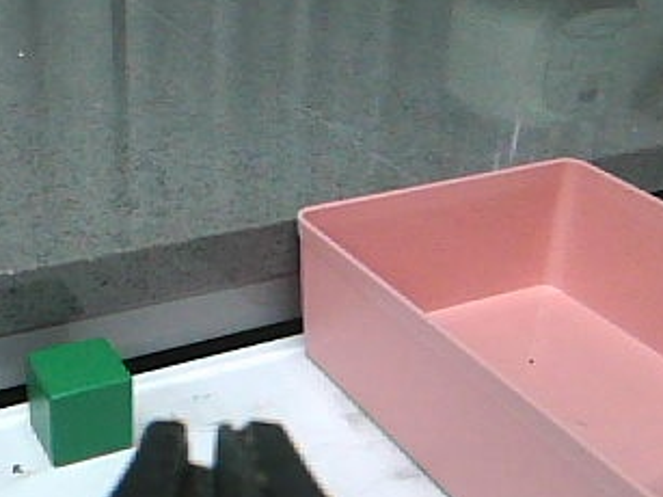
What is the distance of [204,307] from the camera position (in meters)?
0.68

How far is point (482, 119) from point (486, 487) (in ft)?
1.31

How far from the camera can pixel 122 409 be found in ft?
1.93

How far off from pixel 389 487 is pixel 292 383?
11.2 centimetres

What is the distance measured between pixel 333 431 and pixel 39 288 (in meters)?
0.19

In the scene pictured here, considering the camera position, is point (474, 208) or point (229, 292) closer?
point (229, 292)

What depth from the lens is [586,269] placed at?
79.4 cm

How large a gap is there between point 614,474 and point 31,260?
0.34m

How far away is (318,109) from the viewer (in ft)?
2.87

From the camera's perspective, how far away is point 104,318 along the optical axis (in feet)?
2.10

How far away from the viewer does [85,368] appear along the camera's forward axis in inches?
23.16

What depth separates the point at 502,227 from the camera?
2.518 ft

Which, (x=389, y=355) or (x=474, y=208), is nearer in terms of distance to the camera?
(x=389, y=355)

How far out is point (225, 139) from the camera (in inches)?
31.29

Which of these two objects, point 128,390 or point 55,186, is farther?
point 55,186

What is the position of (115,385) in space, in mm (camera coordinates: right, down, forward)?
(-120, 76, 579)

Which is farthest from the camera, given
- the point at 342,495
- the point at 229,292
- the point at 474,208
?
the point at 474,208

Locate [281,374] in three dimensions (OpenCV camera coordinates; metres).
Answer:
(-0.032, 0.082, 0.682)

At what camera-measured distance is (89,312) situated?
629 mm

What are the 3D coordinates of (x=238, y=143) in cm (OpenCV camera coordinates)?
(-7.0, -7.9, 79.3)

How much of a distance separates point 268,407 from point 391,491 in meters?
0.10

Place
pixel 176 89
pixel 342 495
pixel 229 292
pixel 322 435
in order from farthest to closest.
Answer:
pixel 176 89, pixel 229 292, pixel 322 435, pixel 342 495

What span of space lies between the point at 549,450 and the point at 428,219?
251mm
